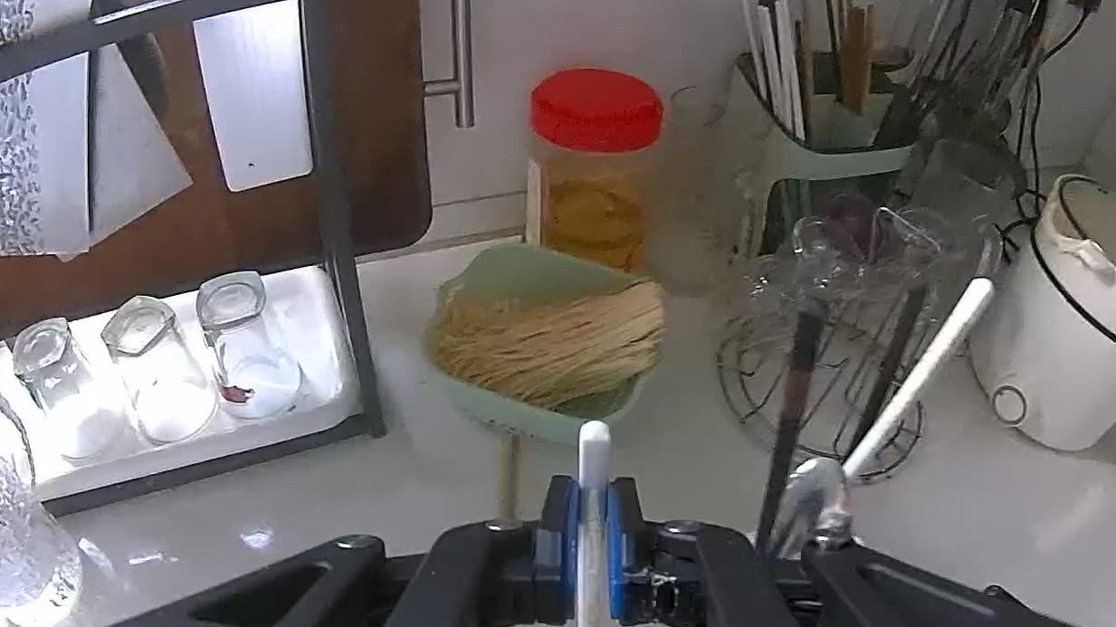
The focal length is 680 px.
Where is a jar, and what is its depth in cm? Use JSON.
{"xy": [592, 120], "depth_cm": 42.5}
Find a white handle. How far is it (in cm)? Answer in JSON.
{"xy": [974, 300], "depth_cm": 21.8}
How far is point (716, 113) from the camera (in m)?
0.529
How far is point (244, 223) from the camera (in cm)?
37.7
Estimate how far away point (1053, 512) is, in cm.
44.7
